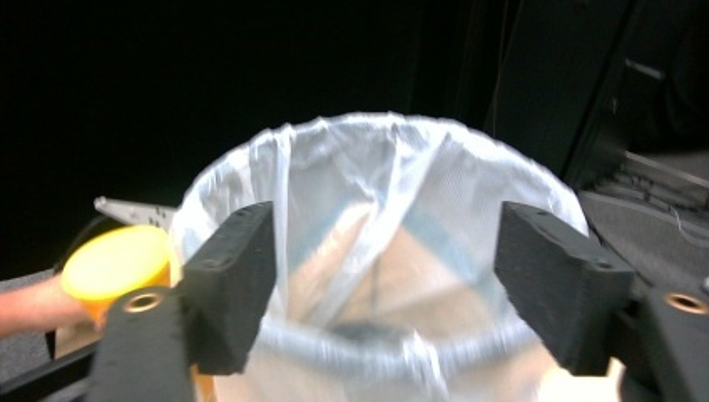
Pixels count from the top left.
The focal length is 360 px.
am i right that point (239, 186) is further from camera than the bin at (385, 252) no
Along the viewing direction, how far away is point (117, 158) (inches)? The camera is 34.7 in from point (117, 158).
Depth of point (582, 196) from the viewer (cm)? I'd estimate 184.2 cm.
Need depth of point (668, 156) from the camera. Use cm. Looks like 193.6 cm.
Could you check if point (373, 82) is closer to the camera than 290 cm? yes
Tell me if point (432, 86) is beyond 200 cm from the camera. no
